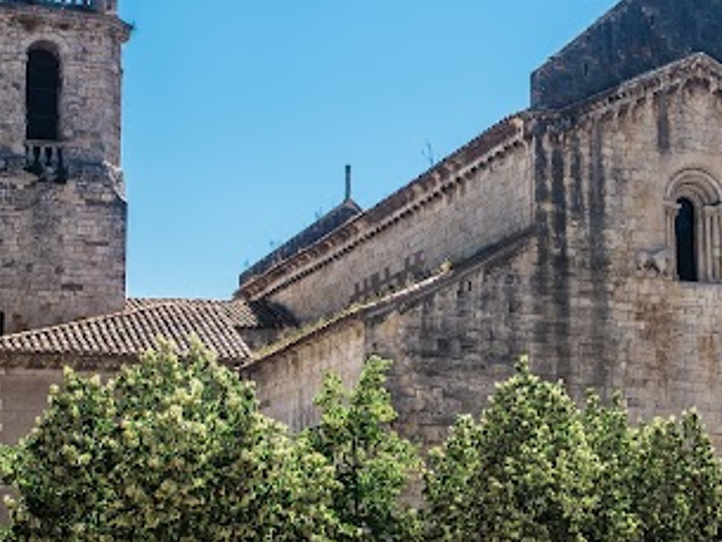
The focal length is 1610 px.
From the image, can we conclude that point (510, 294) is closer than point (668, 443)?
No

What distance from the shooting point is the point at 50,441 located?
1614 centimetres

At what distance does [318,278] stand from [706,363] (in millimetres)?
13730

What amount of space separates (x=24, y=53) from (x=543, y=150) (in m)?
17.9

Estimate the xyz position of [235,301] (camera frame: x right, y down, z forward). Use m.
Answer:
(-3.58, 0.88, 46.30)

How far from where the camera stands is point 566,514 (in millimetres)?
19996

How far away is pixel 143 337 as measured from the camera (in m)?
38.6

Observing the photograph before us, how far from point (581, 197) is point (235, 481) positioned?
17.7m

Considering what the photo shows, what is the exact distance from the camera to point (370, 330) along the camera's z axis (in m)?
29.2

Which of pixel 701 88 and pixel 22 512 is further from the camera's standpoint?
pixel 701 88

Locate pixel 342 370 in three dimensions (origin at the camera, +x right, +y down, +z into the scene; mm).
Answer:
(-361, 1914, 31012)

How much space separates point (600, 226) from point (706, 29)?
5.57m

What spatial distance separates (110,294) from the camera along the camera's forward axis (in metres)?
43.4

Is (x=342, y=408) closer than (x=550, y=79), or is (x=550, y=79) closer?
(x=342, y=408)

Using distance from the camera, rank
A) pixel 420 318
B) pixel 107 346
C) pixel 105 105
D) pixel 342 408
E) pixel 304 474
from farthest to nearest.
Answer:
pixel 105 105 → pixel 107 346 → pixel 420 318 → pixel 342 408 → pixel 304 474

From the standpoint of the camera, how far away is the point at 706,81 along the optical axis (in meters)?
32.6

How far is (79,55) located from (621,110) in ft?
58.7

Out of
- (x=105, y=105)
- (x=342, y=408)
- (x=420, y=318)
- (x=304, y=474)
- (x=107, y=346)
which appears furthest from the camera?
(x=105, y=105)

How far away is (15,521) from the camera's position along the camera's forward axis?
17557 millimetres

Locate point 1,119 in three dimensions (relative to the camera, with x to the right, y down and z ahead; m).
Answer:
(-9.50, -4.00, 43.27)

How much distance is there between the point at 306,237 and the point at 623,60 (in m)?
19.4

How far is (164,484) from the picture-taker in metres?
14.5

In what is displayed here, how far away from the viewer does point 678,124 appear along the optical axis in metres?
32.5
